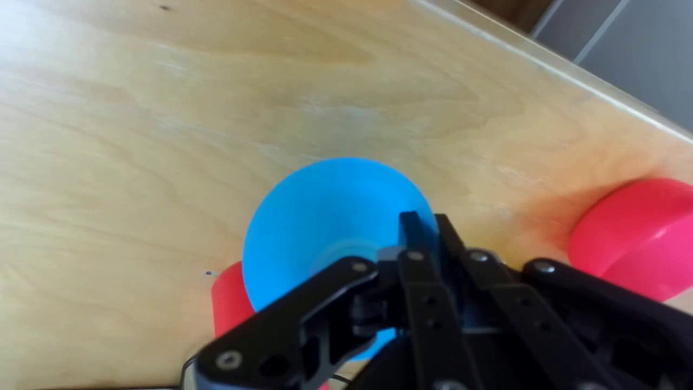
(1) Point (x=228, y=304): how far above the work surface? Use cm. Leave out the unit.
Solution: 2.7
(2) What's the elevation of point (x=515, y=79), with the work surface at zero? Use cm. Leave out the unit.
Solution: 0.0
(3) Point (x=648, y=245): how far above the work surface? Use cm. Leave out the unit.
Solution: 6.0
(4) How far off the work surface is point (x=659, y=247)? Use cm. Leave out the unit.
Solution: 6.2
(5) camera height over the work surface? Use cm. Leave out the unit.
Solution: 17.9
